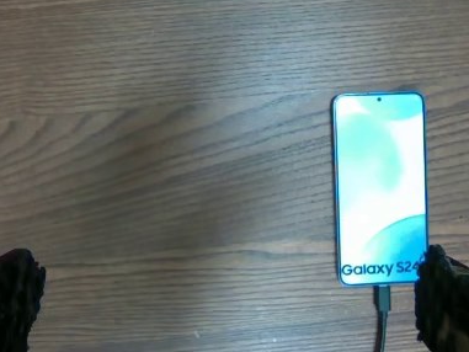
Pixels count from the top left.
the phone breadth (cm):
7.3
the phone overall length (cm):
15.7
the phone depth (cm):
32.5
